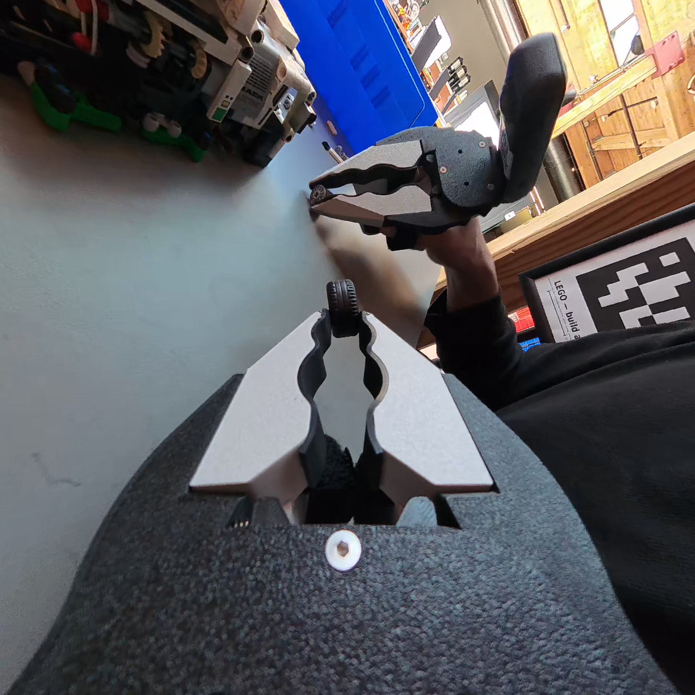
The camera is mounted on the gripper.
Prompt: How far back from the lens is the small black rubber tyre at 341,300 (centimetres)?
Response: 14.1 centimetres

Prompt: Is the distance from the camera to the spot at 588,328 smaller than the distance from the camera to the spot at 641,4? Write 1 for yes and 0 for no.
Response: 1

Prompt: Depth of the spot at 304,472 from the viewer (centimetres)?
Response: 7.0 centimetres

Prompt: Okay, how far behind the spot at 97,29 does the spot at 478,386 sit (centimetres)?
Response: 25.9 centimetres

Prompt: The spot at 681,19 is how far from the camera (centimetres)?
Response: 323.1 centimetres

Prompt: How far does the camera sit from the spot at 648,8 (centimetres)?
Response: 327.1 centimetres

